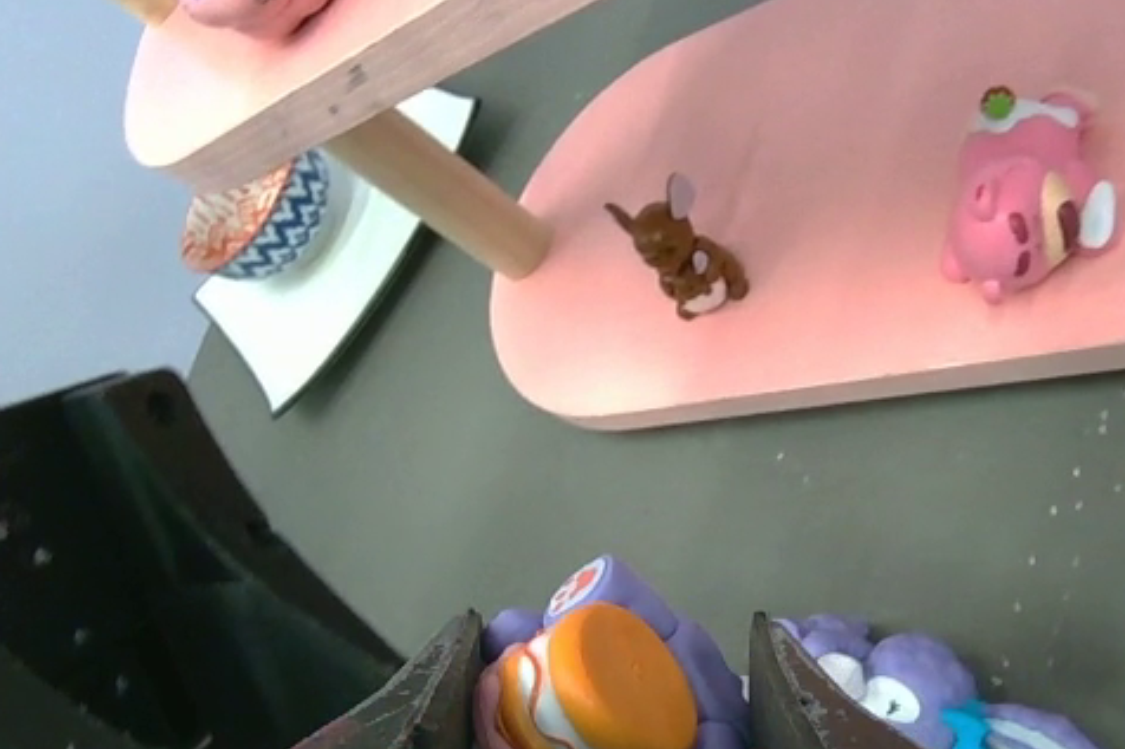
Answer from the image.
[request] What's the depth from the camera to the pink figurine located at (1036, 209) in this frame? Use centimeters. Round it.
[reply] 23 cm.
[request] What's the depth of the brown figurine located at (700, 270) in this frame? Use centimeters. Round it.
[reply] 32 cm.
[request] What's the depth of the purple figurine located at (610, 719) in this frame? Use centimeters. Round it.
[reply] 11 cm.
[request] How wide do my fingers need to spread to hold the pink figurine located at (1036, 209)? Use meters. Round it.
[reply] 0.04 m.
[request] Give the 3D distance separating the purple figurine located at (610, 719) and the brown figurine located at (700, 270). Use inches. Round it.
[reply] 9 in.
